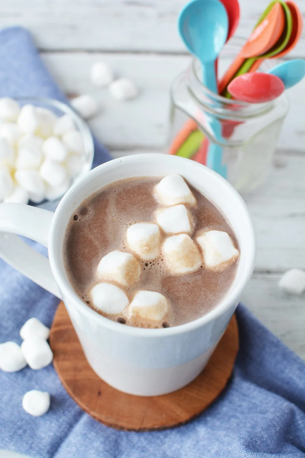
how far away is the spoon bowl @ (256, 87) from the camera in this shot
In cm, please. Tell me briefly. Its depth is about 41.3 cm.
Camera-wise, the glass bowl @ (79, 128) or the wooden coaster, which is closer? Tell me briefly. The closer one is the wooden coaster.
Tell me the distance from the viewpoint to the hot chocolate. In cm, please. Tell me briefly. 36.7 cm or so.
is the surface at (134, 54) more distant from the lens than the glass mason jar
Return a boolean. true
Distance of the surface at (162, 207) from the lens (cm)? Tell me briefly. Close to 38.4 cm.
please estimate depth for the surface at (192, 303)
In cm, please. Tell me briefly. Somewhere near 35.8 cm.
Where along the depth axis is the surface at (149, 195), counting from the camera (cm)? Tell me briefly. Its depth is about 38.8 cm.
